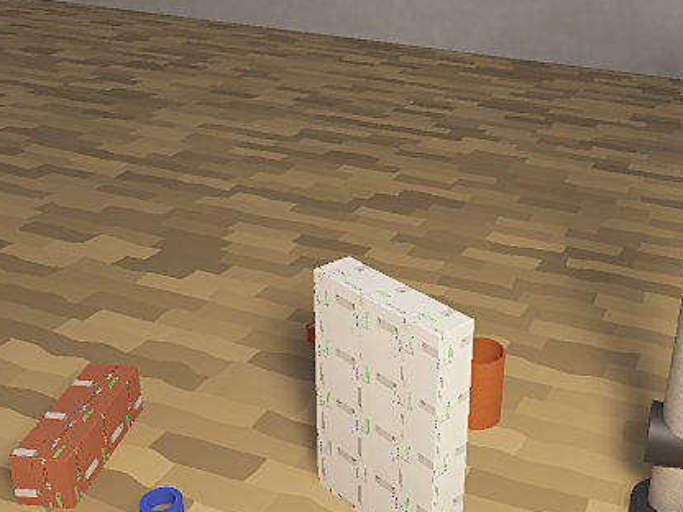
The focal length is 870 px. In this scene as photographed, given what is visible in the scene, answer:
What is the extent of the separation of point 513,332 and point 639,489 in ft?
1.470

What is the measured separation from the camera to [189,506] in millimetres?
1087

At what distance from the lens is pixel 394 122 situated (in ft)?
8.355

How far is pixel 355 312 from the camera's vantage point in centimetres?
94.8

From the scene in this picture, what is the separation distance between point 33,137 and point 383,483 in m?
1.731

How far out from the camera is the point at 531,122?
8.394 ft

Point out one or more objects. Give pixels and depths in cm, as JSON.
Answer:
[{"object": "box", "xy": [393, 406], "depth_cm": 94.2}]

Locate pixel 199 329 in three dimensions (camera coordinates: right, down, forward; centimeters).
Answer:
(-22.7, 11.8, 147.0)

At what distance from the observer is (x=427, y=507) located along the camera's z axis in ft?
3.099

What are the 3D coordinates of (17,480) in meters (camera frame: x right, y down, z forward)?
(-0.372, 0.260, 1.087)

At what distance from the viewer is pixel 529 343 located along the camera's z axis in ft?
4.599

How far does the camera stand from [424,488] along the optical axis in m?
0.939

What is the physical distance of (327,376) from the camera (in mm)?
1028

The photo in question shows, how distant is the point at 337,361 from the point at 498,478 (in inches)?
11.13
